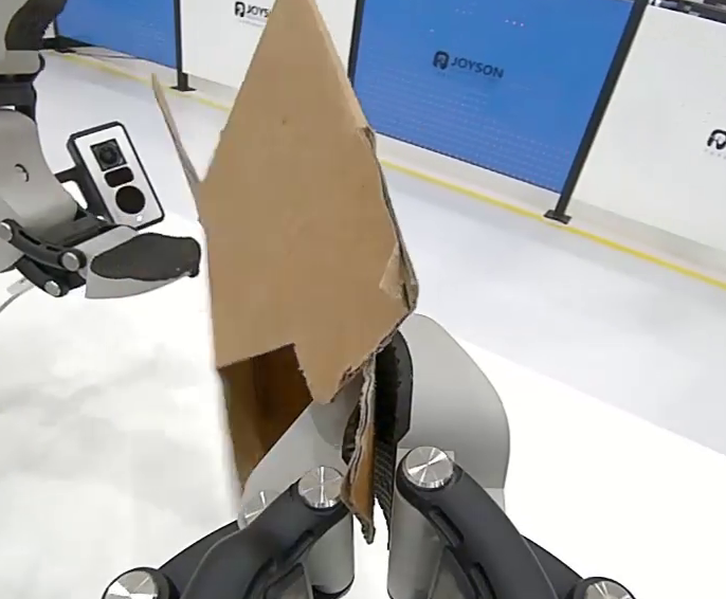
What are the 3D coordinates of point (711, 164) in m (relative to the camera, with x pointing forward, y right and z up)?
(2.229, 1.528, 0.601)

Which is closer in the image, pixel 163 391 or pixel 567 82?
pixel 163 391

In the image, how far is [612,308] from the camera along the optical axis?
81.17 inches

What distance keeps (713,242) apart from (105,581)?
276.1cm

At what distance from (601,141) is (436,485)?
269.6 cm

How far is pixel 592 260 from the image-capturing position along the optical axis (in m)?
2.41

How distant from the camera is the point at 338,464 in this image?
94 millimetres

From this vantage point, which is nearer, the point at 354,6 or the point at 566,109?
the point at 566,109

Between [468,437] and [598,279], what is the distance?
2376mm

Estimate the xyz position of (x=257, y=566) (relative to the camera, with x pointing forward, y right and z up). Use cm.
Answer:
(7.3, -1.6, -3.9)

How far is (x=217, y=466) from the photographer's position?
0.36 m

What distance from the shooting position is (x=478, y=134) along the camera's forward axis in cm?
270.4

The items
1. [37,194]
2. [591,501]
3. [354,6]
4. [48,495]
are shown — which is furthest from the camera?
[354,6]

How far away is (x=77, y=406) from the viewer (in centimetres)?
38.8

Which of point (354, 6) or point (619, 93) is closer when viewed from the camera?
point (619, 93)

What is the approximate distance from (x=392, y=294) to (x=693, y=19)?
263.9 centimetres

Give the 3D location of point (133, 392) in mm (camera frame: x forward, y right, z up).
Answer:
(407, -185, -74)

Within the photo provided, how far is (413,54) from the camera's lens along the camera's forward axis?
8.849ft

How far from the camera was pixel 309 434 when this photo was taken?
0.325ft

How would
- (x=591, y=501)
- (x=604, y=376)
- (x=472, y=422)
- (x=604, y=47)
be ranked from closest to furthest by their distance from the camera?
(x=472, y=422) → (x=591, y=501) → (x=604, y=376) → (x=604, y=47)

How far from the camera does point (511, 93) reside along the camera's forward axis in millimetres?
2546

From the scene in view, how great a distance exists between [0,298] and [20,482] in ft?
0.74

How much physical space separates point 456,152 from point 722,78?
1.25 meters
